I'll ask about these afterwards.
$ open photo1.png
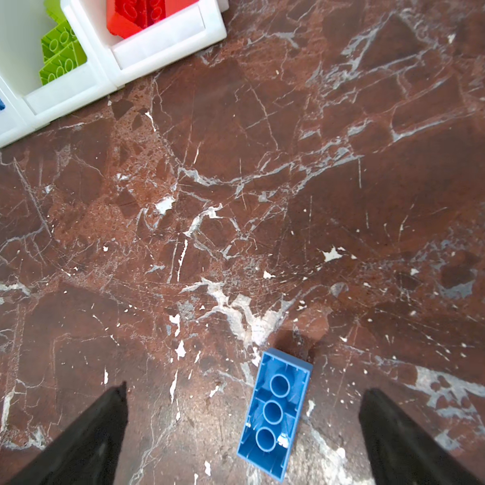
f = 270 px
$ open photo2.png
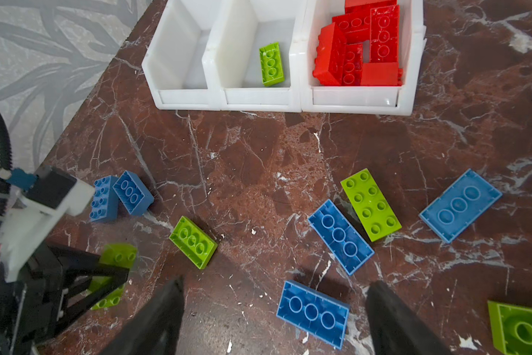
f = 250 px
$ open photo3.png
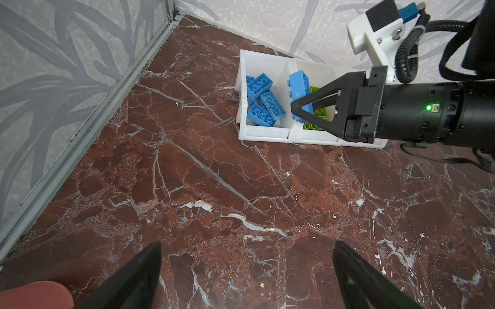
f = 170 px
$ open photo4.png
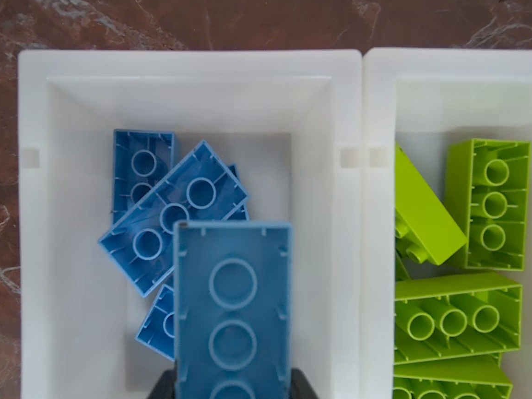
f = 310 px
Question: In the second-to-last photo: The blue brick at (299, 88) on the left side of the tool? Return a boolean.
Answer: False

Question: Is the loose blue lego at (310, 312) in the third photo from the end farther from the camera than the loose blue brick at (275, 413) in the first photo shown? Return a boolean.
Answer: True

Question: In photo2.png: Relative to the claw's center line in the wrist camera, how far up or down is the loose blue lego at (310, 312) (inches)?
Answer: Down 6.0 inches.

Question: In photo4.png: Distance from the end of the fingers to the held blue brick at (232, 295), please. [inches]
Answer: Roughly 1.2 inches.

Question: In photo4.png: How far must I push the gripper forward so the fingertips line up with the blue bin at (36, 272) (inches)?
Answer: Roughly 1.1 inches.

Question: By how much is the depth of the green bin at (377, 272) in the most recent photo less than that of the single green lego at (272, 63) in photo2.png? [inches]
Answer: 10.3 inches.

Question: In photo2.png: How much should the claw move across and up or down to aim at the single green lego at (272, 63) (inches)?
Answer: Right 0.2 inches and up 1.0 inches.

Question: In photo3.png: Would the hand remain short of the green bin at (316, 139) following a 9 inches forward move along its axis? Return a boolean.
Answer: True

